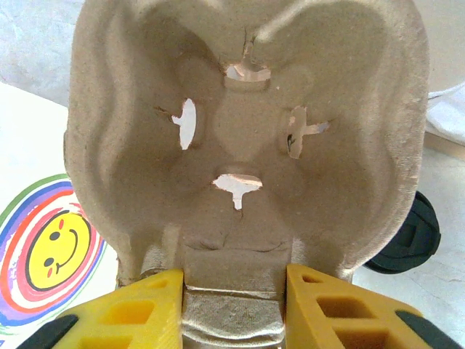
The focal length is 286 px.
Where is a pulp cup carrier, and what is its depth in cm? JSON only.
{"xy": [240, 124], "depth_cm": 12.1}
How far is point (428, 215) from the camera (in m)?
0.261
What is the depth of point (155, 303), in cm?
6.9
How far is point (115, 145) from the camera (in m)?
0.086
